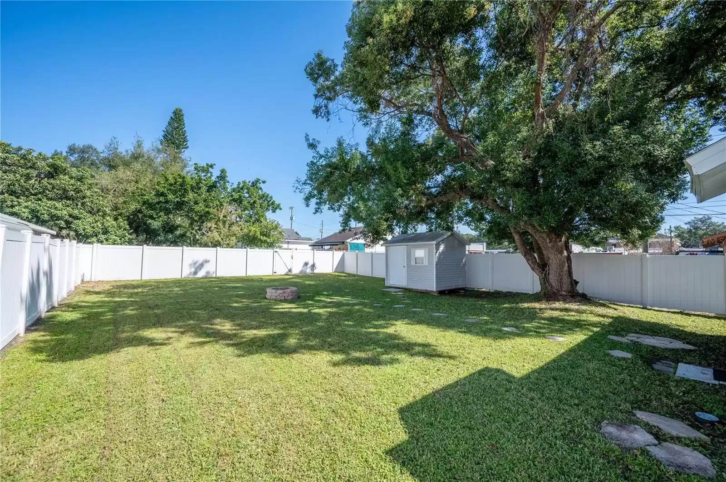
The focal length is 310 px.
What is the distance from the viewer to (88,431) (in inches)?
85.7

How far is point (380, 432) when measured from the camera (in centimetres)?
218

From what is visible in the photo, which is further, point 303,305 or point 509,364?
point 303,305

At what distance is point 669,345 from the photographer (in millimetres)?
4211

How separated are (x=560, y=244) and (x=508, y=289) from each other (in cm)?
323

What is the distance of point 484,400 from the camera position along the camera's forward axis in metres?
2.67

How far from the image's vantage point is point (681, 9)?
19.0ft

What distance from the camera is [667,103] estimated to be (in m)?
6.25

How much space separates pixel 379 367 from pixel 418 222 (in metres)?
5.95

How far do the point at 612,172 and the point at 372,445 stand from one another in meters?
6.27

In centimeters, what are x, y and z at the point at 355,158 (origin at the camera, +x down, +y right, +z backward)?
(-214, -21, -792)

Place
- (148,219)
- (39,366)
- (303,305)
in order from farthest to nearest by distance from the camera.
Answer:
(148,219) > (303,305) > (39,366)

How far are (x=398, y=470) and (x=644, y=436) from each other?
178cm

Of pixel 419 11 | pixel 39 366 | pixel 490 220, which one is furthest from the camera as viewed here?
pixel 490 220

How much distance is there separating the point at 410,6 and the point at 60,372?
7.68m

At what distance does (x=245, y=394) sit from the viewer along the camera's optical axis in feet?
9.04

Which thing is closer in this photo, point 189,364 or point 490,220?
point 189,364

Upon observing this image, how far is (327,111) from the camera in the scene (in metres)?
8.63

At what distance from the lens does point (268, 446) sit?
202cm

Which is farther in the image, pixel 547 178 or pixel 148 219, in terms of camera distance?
pixel 148 219

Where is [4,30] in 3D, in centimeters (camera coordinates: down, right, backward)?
(-469, -796, -679)

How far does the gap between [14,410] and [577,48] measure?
988cm

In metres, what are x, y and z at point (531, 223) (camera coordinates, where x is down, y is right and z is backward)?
(-0.40, 3.81, -6.93)
